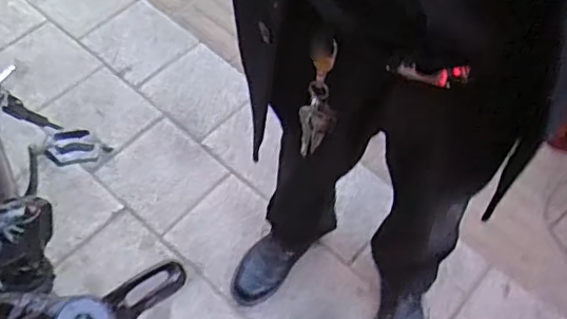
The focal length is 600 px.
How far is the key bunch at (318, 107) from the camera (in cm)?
68.7
